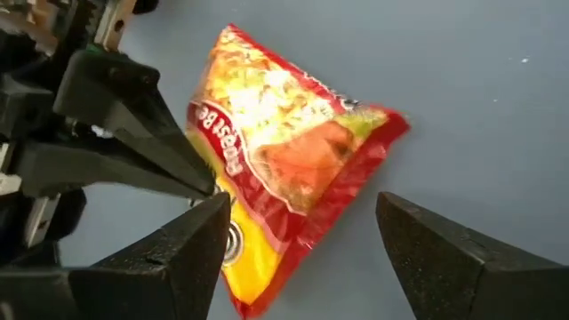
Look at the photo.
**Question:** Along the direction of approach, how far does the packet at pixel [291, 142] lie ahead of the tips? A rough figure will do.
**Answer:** 3 centimeters

